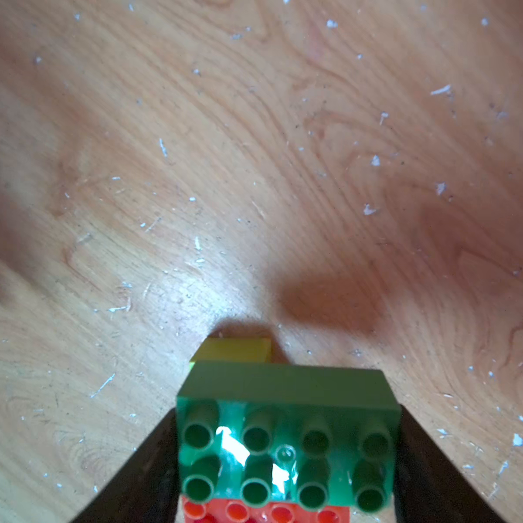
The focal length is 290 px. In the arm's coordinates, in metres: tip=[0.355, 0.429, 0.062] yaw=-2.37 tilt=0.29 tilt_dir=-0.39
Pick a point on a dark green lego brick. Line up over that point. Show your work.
Dark green lego brick: pixel (281, 385)
Going straight down, the gripper lands at: (289, 423)
Offset right in the image: about -0.001 m
Offset up in the image: about 0.019 m
Image right, in the arm's axes = (cos(yaw), sin(yaw)) = (cos(-2.37), sin(-2.37)) = (-0.717, -0.697)
Image up, in the arm's axes = (-sin(yaw), cos(yaw)) = (0.697, -0.717)
Move = offset right * image right + offset up * image up = -0.001 * (-0.717, -0.697) + 0.019 * (0.697, -0.717) = (0.014, -0.013) m
Goal = tip + move = (0.355, 0.429) + (0.014, -0.013) = (0.369, 0.416) m
Length of the move = sqrt(0.014^2 + (-0.013)^2) = 0.019 m
Lined up to begin with (within 0.02 m)? 0.019 < 0.02, so yes
